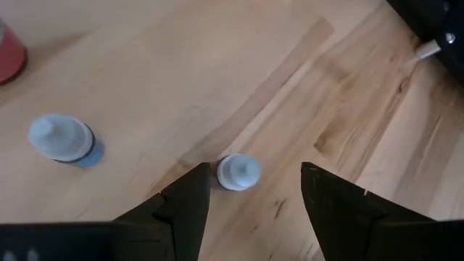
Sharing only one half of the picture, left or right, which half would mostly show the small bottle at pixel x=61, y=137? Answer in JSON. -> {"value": "left"}
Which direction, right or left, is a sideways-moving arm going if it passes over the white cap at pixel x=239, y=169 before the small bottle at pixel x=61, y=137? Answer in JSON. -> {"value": "left"}
